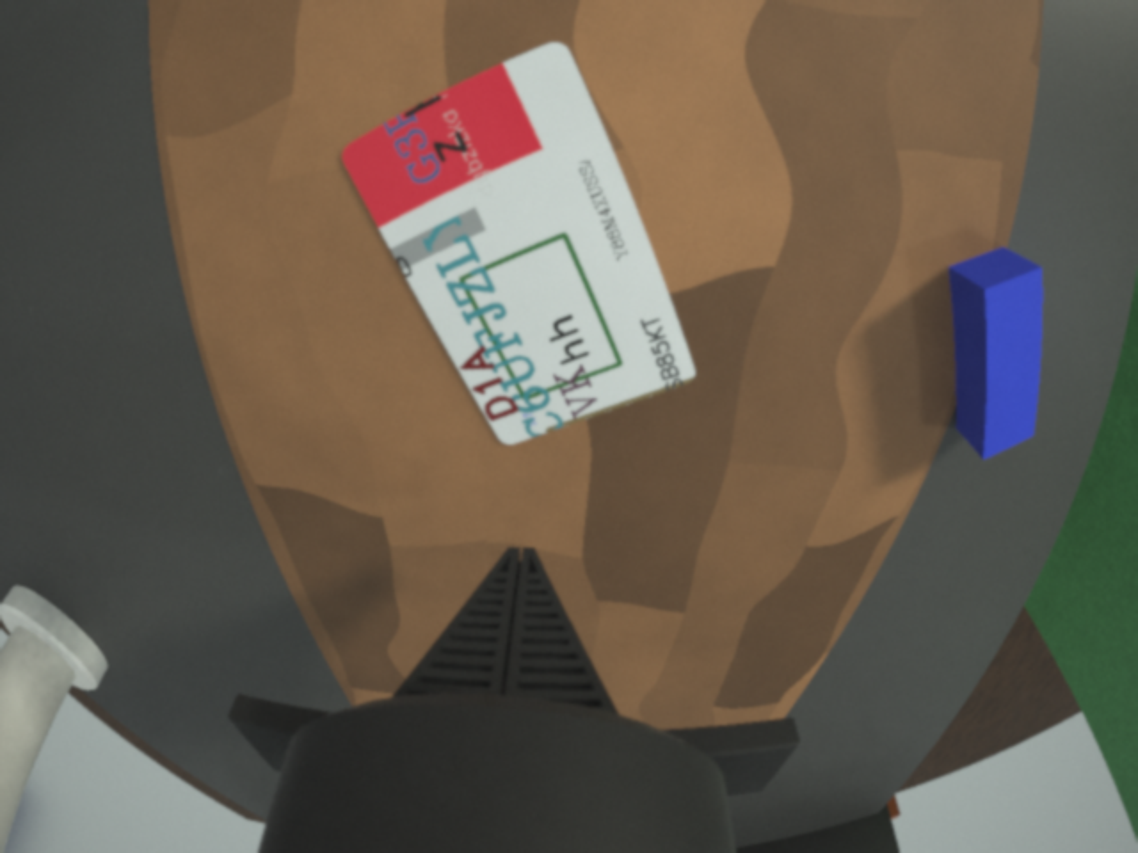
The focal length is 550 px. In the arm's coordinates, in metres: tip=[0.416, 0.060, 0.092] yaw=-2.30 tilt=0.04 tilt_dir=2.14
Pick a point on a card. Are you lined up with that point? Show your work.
Card: at (525, 246)
Spot straight below the gripper: (530, 485)
Gap right in the picture: about 0.000 m
Gap up in the picture: about 0.068 m
Picture right, in the arm's axes = (cos(yaw), sin(yaw)) = (cos(-2.30), sin(-2.30)) = (-0.666, -0.746)
Picture up, in the arm's axes = (-sin(yaw), cos(yaw)) = (0.746, -0.666)
Move = gap right * picture right + gap up * picture up = 0.000 * (-0.666, -0.746) + 0.068 * (0.746, -0.666) = (0.051, -0.045) m
Target = tip + move = (0.416, 0.060) + (0.051, -0.045) = (0.467, 0.015) m
Length of the move = sqrt(0.051^2 + (-0.045)^2) = 0.068 m
Lined up (within 0.02 m)? 0.068 >= 0.02, so no
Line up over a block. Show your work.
Block: at (996, 349)
Spot straight below the gripper: (530, 485)
Gap right in the picture: about 0.119 m
Gap up in the picture: about 0.058 m
Picture right, in the arm's axes = (cos(yaw), sin(yaw)) = (cos(-2.30), sin(-2.30)) = (-0.666, -0.746)
Picture up, in the arm's axes = (-sin(yaw), cos(yaw)) = (0.746, -0.666)
Move = gap right * picture right + gap up * picture up = 0.119 * (-0.666, -0.746) + 0.058 * (0.746, -0.666) = (-0.036, -0.127) m
Target = tip + move = (0.416, 0.060) + (-0.036, -0.127) = (0.380, -0.067) m
Length of the move = sqrt((-0.036)^2 + (-0.127)^2) = 0.132 m
Lined up before the move (within 0.02 m)? 0.132 >= 0.02, so no
